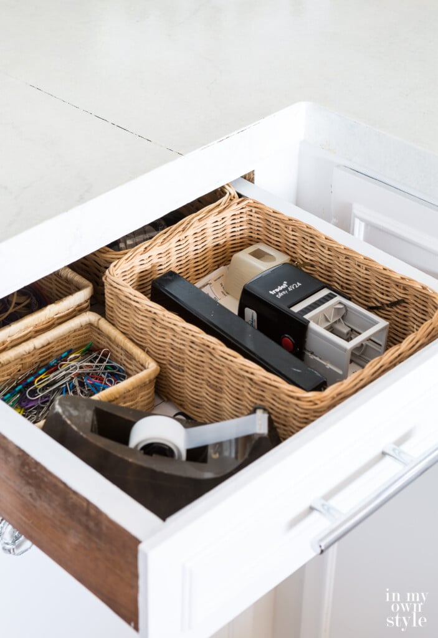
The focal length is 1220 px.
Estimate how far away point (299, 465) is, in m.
0.704
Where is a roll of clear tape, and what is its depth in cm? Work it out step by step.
Position in the image: (195, 433)
Endpoints: (129, 437), (267, 426)
Size in the image = √((267 − 129)² + (437 − 426)²) = 138 px
Real size ≈ 8.5 cm
Distance = focal length × real size ÷ size in the image = 1220 × 8.5 ÷ 138 = 75.1 cm
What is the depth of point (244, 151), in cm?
92.2
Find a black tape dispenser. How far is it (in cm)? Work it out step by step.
Position in the image: (159, 450)
Endpoints: (43, 428), (276, 444)
Size in the image = √((276 − 43)² + (444 − 428)²) = 234 px
Real size ≈ 14.3 cm
Distance = focal length × real size ÷ size in the image = 1220 × 14.3 ÷ 234 = 74.6 cm
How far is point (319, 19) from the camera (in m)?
1.124
